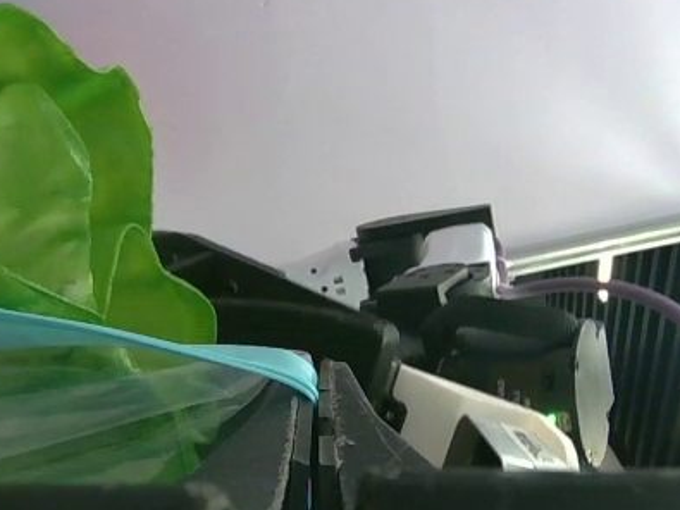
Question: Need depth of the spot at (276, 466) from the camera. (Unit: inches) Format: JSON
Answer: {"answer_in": 3.2}

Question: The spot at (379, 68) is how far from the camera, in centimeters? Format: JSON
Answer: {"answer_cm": 83.0}

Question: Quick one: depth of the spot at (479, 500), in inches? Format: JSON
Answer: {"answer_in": 1.3}

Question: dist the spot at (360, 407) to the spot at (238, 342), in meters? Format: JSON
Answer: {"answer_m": 0.098}

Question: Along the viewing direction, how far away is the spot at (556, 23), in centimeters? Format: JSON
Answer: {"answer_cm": 82.9}

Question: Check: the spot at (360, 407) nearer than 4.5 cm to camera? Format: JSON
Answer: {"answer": false}

